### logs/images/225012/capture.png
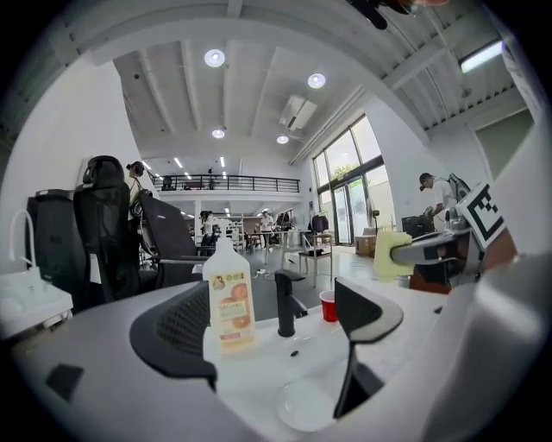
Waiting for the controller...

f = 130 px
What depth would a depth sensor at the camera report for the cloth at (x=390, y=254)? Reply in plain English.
About 17 centimeters from the camera.

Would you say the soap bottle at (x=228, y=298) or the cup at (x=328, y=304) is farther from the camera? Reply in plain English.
The cup is more distant.

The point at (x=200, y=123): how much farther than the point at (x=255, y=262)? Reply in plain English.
Approximately 128 centimeters.

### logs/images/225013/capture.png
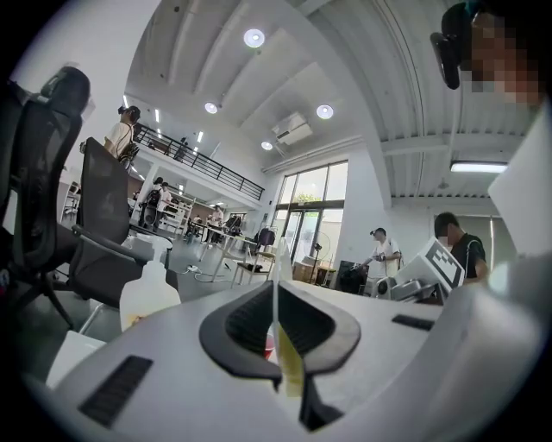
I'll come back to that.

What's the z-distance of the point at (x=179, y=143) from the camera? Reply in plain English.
417 centimeters, roughly.

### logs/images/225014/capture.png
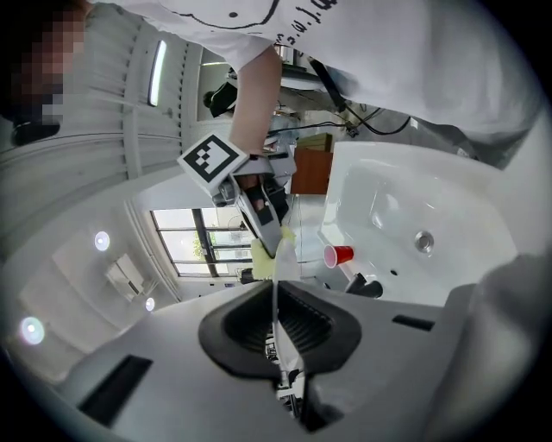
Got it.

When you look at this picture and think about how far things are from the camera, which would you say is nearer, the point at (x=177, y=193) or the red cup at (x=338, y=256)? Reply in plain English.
the red cup at (x=338, y=256)

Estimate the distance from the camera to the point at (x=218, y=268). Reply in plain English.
It's 497 centimeters away.

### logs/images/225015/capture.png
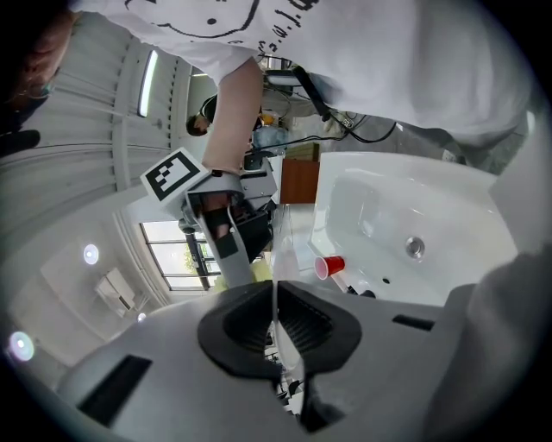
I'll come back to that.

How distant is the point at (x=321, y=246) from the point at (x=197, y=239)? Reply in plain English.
About 452 centimeters apart.

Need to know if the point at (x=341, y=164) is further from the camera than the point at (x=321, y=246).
no

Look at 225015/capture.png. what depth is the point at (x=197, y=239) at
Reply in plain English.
It's roughly 402 centimeters from the lens.

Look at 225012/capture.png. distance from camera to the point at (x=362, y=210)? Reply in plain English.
About 383 centimeters.

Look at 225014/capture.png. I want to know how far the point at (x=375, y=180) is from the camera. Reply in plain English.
About 30 centimeters.

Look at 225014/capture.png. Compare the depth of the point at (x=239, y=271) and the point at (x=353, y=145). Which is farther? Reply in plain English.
I think the point at (x=239, y=271).

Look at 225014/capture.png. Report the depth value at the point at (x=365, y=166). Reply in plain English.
33 centimeters from the camera.

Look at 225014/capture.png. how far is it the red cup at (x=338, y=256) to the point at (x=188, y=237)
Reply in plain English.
Straight line: 512 centimeters.

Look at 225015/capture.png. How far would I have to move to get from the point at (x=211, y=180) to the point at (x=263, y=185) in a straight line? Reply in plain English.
That's roughly 7 centimeters.

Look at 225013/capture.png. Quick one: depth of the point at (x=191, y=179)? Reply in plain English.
Estimated at 458 centimeters.

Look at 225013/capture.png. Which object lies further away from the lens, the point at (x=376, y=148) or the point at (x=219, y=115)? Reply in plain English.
It would be the point at (x=219, y=115).

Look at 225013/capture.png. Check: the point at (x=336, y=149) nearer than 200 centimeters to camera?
no

